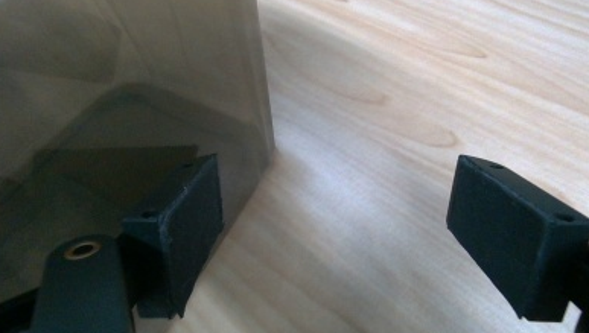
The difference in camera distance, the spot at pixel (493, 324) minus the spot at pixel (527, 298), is 1.9 in.
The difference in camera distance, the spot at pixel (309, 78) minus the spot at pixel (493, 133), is 1.3 in.
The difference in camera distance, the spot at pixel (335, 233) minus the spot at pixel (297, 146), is -1.0 in.
